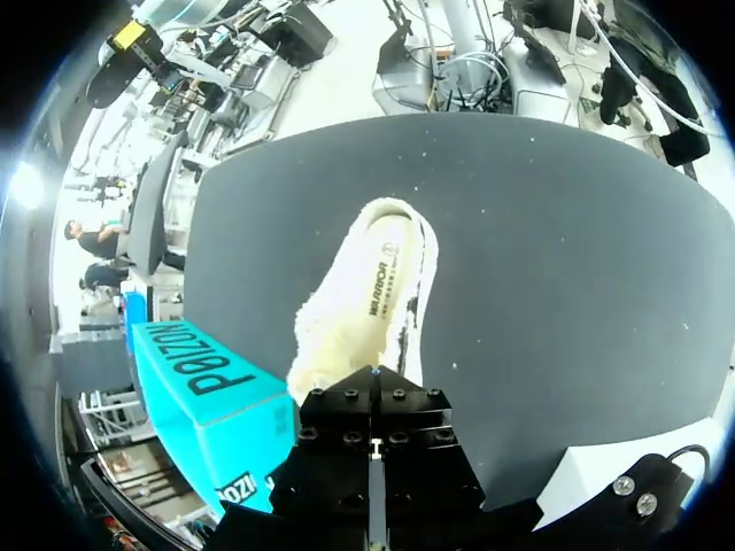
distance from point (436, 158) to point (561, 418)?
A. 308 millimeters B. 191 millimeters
A
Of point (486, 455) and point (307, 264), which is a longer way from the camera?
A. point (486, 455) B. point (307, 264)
B
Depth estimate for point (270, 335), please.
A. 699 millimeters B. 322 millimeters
B
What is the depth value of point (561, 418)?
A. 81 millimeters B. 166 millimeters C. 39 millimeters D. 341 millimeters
B
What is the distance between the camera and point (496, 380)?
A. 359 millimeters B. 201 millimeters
B
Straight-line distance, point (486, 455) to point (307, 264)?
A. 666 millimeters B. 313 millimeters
B
